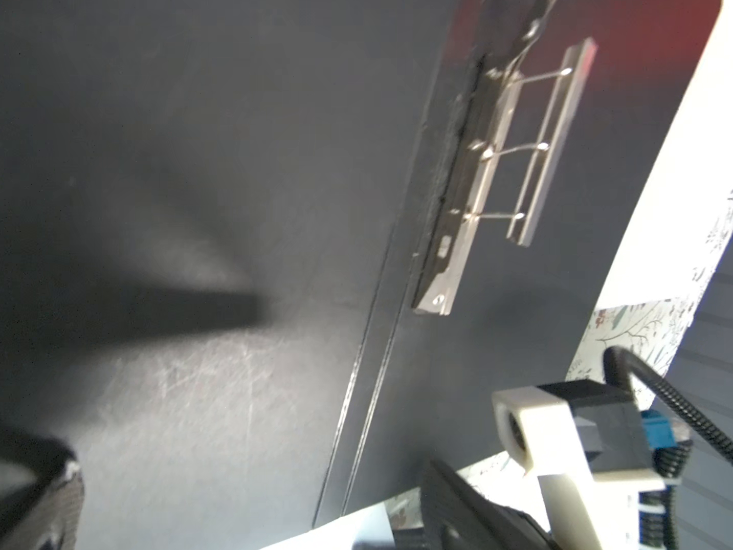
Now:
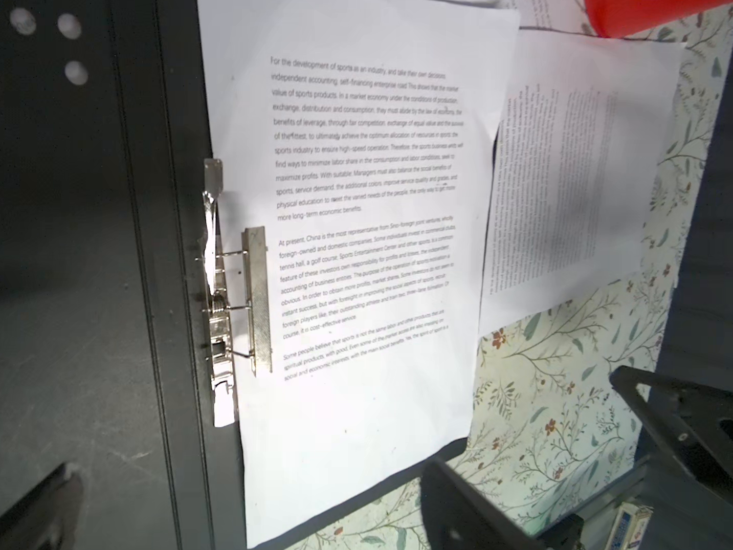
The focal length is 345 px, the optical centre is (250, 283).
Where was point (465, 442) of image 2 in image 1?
hidden
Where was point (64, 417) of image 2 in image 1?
[322, 216]
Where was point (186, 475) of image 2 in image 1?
[384, 356]
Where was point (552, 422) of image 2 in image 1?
hidden
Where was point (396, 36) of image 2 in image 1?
out of view
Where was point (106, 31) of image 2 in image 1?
out of view
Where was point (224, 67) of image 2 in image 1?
out of view
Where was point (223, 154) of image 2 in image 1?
out of view
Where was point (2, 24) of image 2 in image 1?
out of view
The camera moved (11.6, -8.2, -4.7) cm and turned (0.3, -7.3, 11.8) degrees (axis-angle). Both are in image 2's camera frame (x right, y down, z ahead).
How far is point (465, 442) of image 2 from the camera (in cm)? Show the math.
Match in image 1: hidden, so can't triangulate
Estimated depth: about 30.2 cm
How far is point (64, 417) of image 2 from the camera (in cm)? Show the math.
Match in image 1: (322, 216)
Lens distortion: small, but non-square pixels can throw off triangulation
Estimated depth: about 15.5 cm
